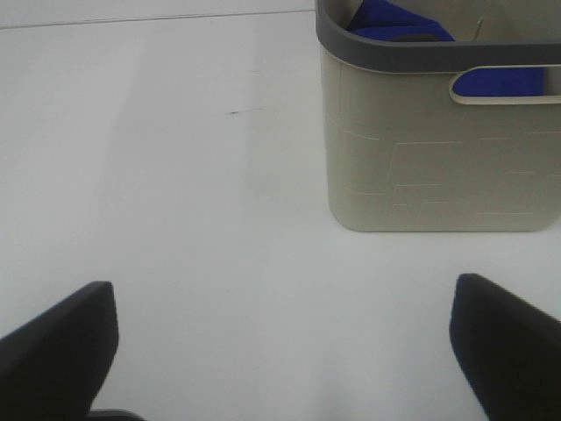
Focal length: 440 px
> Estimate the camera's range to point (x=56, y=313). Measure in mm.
Approximately 97 mm.
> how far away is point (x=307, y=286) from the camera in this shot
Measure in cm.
Approximately 39.7 cm.
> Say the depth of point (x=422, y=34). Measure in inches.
Approximately 22.2 in.
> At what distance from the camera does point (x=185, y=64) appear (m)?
Approximately 0.625 m.
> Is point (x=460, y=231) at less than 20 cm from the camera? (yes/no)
No.
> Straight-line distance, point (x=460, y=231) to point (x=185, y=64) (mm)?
Approximately 429 mm.
